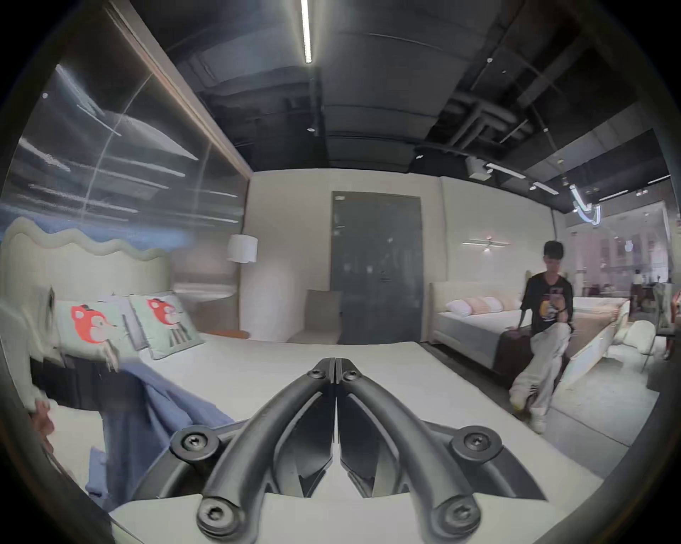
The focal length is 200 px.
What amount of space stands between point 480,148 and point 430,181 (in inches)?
64.83

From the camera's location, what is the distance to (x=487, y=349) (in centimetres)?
147.5

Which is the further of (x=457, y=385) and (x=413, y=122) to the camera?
(x=413, y=122)

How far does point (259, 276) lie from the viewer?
2840 millimetres

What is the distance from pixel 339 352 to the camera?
114.2 cm

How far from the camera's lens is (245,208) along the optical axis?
2.92 m

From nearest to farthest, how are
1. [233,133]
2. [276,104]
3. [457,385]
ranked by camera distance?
[457,385] → [276,104] → [233,133]

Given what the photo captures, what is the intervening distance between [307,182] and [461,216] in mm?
2645

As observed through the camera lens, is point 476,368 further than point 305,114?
No

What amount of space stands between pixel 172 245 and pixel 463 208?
4065 millimetres

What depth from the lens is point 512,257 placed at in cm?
294.9

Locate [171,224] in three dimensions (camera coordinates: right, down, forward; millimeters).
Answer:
(-1506, -433, 1349)

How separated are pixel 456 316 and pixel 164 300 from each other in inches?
115.29

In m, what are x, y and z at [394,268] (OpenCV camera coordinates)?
(0.795, -0.064, 2.926)

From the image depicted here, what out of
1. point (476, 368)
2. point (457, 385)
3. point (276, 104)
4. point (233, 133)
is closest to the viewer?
point (457, 385)

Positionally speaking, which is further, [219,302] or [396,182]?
[396,182]

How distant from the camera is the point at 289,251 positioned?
113.66 inches

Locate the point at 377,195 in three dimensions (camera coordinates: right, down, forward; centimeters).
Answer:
(58.3, -122.2, 297.6)

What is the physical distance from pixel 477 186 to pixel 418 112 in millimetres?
2198

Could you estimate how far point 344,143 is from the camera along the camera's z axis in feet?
7.85

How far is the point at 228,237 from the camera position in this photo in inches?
96.77

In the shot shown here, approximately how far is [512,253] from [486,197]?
120.7 centimetres

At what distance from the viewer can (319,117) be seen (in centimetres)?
183.7
